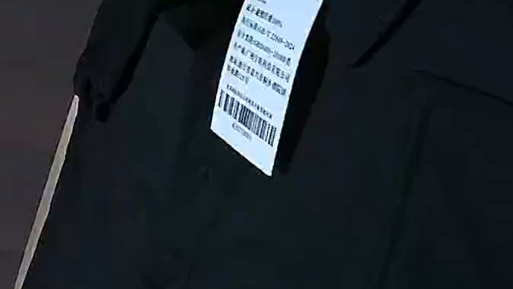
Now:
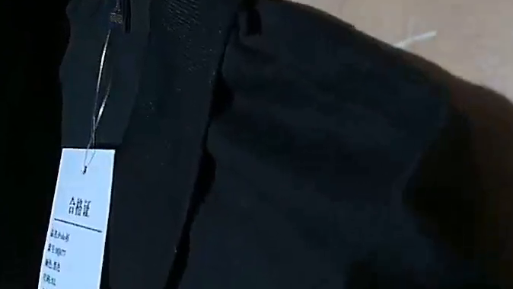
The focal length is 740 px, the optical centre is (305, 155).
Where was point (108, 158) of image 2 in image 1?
out of view
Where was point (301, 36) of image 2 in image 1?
out of view
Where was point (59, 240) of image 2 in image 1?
out of view
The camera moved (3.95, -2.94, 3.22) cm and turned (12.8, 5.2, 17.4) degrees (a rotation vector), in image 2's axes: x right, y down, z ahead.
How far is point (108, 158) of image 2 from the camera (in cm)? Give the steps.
Match in image 1: out of view, so can't triangulate
Depth ≈ 23.8 cm
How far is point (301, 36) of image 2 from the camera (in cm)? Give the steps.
Match in image 1: out of view, so can't triangulate
Depth ≈ 15.6 cm
